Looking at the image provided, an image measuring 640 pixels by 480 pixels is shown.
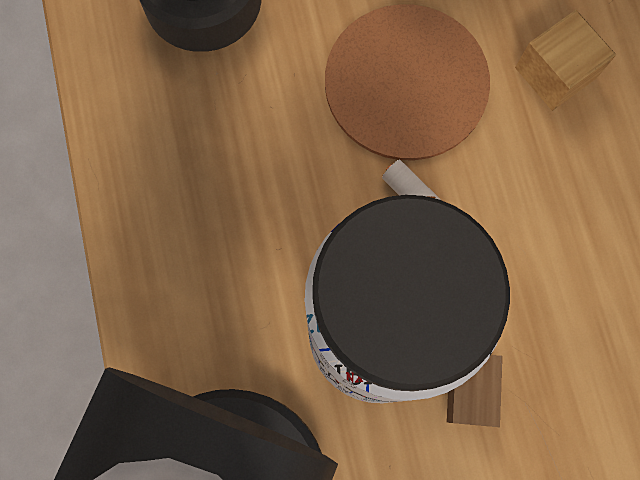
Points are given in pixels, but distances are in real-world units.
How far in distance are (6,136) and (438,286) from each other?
0.970 metres

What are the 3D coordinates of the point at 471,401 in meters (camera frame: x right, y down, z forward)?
(0.076, 0.081, 0.382)

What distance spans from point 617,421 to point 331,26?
271 millimetres

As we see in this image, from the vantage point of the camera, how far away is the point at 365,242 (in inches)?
10.36

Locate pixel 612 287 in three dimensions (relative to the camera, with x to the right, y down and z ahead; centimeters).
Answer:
(15.9, 2.6, 41.4)

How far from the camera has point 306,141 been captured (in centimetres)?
43.2

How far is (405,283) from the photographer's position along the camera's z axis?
26.0 cm

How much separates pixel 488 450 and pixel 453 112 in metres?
0.186

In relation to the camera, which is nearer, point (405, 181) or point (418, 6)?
point (405, 181)

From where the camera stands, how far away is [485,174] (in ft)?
1.403

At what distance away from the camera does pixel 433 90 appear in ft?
1.425

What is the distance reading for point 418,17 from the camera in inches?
17.49

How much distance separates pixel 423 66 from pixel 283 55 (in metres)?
0.081

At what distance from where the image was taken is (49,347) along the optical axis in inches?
40.07

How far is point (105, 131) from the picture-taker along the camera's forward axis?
0.433 meters

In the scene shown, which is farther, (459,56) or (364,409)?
(459,56)

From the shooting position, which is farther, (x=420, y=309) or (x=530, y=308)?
(x=530, y=308)
